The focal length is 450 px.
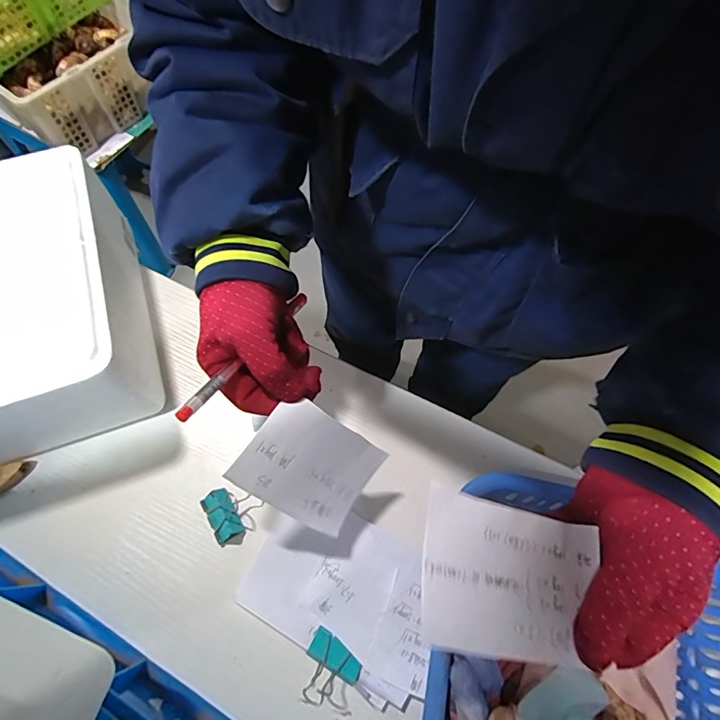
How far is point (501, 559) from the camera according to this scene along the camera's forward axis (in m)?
0.254

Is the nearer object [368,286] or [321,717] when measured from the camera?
[321,717]

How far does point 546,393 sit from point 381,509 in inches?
37.16

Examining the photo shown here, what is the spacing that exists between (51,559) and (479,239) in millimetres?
426

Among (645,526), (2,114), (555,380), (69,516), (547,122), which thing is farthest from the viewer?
(555,380)

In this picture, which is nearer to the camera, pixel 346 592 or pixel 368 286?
pixel 346 592

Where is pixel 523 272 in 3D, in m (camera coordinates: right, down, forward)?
(0.129, -0.070, 0.359)

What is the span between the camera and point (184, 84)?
0.954 ft

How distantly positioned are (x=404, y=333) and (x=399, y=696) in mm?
328

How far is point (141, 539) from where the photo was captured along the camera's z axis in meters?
0.382

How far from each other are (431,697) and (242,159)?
14.35 inches

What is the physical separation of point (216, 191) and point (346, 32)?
13.6cm

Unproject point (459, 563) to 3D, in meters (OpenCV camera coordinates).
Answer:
(0.053, 0.108, 0.246)

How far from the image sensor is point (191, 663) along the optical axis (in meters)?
0.348

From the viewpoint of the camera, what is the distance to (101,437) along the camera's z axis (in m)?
0.410

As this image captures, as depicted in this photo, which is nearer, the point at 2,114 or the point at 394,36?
the point at 394,36

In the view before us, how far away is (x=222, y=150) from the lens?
286 millimetres

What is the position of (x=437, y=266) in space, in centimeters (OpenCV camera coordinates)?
(7.1, -8.6, 41.2)

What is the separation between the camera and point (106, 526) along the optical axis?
0.380m

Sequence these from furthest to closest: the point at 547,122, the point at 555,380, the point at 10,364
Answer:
the point at 555,380 > the point at 10,364 > the point at 547,122

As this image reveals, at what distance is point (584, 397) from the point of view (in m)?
1.179

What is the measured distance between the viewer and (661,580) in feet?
0.753

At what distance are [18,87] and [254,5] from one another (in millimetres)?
939
